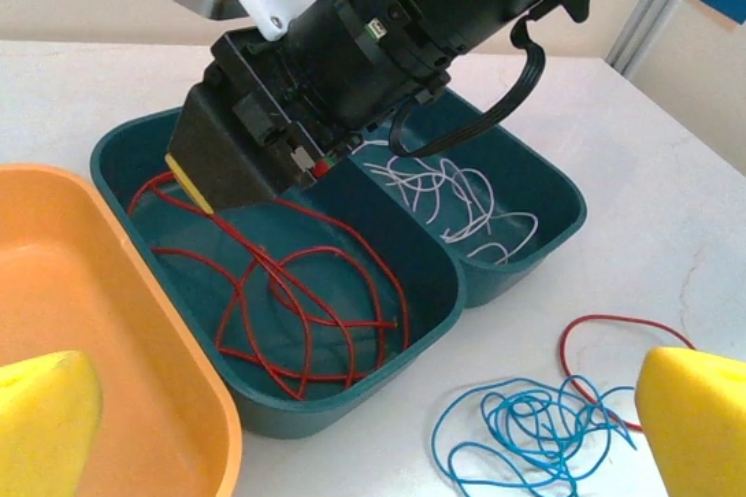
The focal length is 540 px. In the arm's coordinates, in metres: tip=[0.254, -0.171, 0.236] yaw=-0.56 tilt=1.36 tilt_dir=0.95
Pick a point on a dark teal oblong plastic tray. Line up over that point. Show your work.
Dark teal oblong plastic tray: pixel (127, 156)
Going straight down, the gripper lands: below the picture
Gap right in the picture ~ -0.126 m
Gap up in the picture ~ 0.252 m
Picture right, in the arm's axes = (cos(yaw), sin(yaw)) = (cos(-0.56), sin(-0.56)) = (0.847, -0.531)
Picture up, in the arm's axes = (-sin(yaw), cos(yaw)) = (0.531, 0.847)
Move = gap right * picture right + gap up * picture up = -0.126 * (0.847, -0.531) + 0.252 * (0.531, 0.847) = (0.027, 0.280) m
Target = tip + move = (0.254, -0.171) + (0.027, 0.280) = (0.281, 0.109) m
Distance to move = sqrt(0.027**2 + 0.280**2) = 0.281 m
Lined up before moving (within 0.02 m)? 0.281 >= 0.02, so no
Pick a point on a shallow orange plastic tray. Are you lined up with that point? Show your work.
Shallow orange plastic tray: pixel (33, 273)
Going straight down, the gripper lands: below the picture
Gap right in the picture ~ -0.159 m
Gap up in the picture ~ 0.174 m
Picture right, in the arm's axes = (cos(yaw), sin(yaw)) = (cos(-0.56), sin(-0.56)) = (0.847, -0.531)
Picture up, in the arm's axes = (-sin(yaw), cos(yaw)) = (0.531, 0.847)
Move = gap right * picture right + gap up * picture up = -0.159 * (0.847, -0.531) + 0.174 * (0.531, 0.847) = (-0.042, 0.232) m
Target = tip + move = (0.254, -0.171) + (-0.042, 0.232) = (0.212, 0.061) m
Distance to move = sqrt((-0.042)**2 + 0.232**2) = 0.236 m
Lined up (within 0.02 m)? 0.236 >= 0.02, so no
